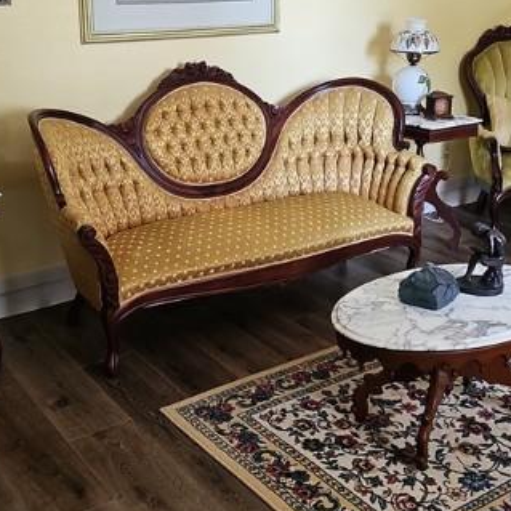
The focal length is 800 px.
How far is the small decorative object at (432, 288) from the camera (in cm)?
279.7
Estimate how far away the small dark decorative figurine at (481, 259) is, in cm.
286.7
